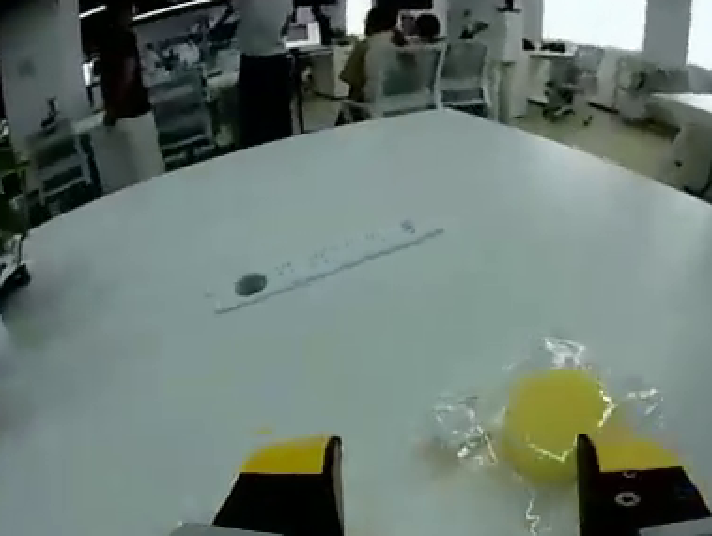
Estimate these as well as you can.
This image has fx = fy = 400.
<question>The spot at (419, 79) from the spot at (485, 405), distance? [m] Digits only.</question>
<answer>2.34</answer>
<question>Can you tell how far the spot at (419, 79) is from the camera? [m] Digits only.</question>
<answer>2.24</answer>
<question>How far away from the viewer does the spot at (485, 405) sit? [m] Digits only.</question>
<answer>0.28</answer>
<question>I want to know how far the spot at (386, 31) is from the camera. [m] Digits only.</question>
<answer>2.19</answer>
<question>Now find how far the spot at (386, 31) is from the spot at (192, 87). [m] Digits only.</question>
<answer>1.57</answer>
<question>Where along the depth axis is the spot at (233, 241), counting from the camera? [m] Digits only.</question>
<answer>0.55</answer>
